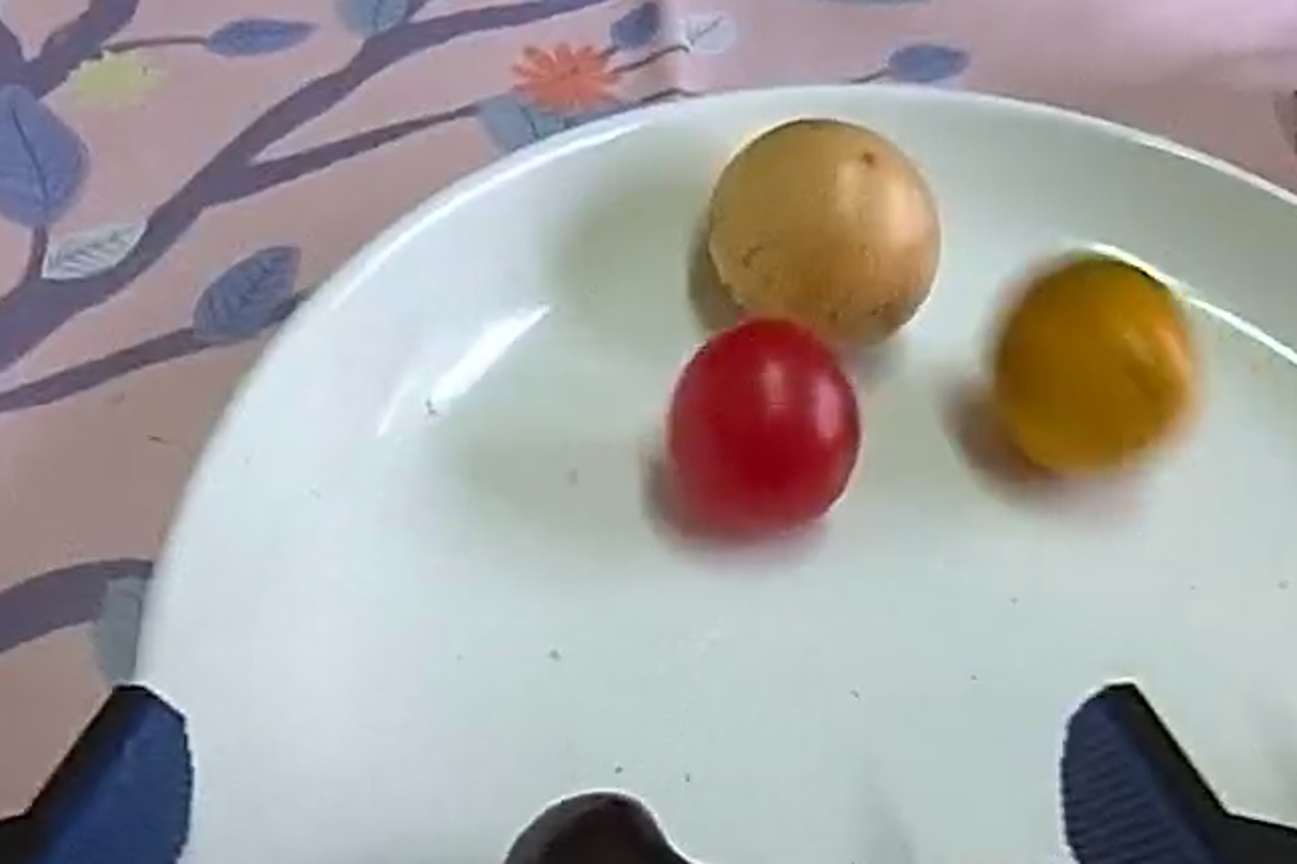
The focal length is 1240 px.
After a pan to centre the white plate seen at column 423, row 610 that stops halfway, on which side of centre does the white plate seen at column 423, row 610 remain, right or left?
left
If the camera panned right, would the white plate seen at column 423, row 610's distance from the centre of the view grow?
yes
